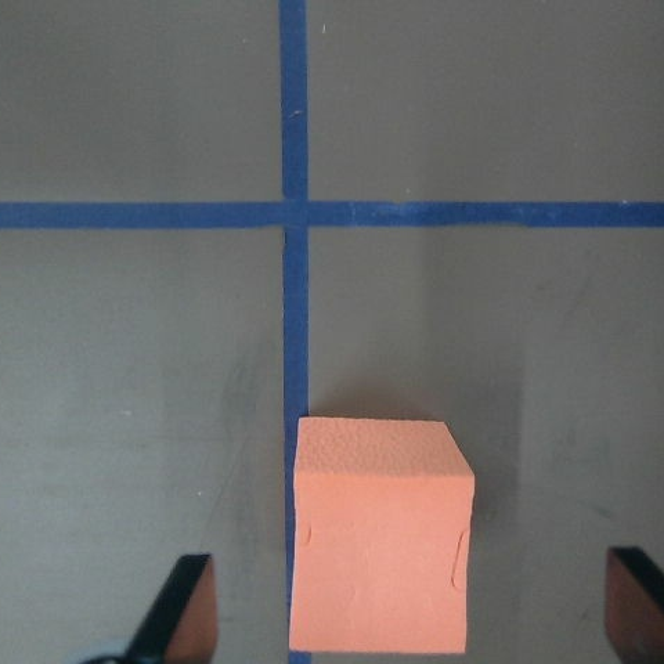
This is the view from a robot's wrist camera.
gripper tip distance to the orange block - 46 millimeters
